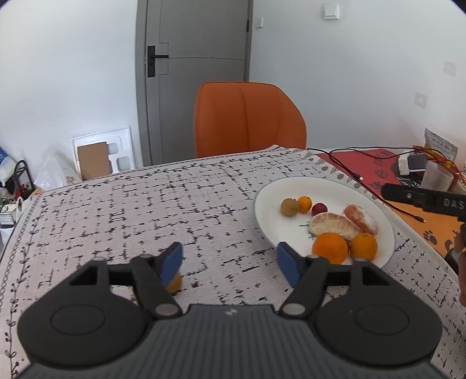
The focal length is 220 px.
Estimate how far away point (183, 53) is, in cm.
129.9
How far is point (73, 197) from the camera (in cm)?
32.9
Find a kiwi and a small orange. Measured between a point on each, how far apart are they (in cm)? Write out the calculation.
Kiwi: pixel (290, 207), depth ≈ 30.4 cm
Small orange: pixel (331, 246), depth ≈ 21.7 cm
Difference in the image plane ≈ 4.7 cm
Depth difference = 30.4 - 21.7 = 8.7 cm
Total distance = sqrt(difference in the image plane^2 + depth difference^2) = sqrt(4.7^2 + 8.7^2) = 9.9 cm
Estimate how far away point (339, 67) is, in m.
0.84
